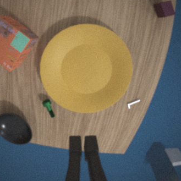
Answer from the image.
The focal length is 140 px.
Question: How far from the camera would you say the bowl at (14,128) is in inches? Leave out the unit.
Answer: 14.5

Question: How far from the camera would you say the cube at (164,9) is in inches? Leave out the unit.
Answer: 9.3

Question: How far from the camera would you say the bolt at (49,108) is in inches? Leave out the unit.
Answer: 13.1

Question: How far from the camera would you say the plate at (86,68) is in inches? Leave out the unit.
Answer: 12.2

